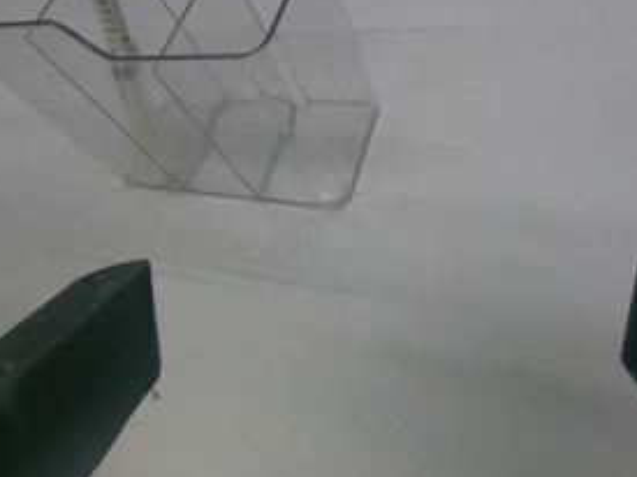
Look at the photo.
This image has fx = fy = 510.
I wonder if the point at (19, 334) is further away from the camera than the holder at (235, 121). no
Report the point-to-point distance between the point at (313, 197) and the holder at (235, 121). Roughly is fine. Taking depth into account, the point at (313, 197) and the holder at (235, 121) are 5cm apart.
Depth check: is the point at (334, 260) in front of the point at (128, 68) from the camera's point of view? no
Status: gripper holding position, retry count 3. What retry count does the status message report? The status message reports a retry count of 3.
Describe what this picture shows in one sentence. A clear, divided plastic organizer with a slim item inside stands on a white surface, with dark gripper fingers at the left and right edges.
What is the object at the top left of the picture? It is a clear plastic container with compartments, like a desk organizer.
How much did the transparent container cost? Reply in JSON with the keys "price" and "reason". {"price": null, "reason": "The price can't be told from the photo."}
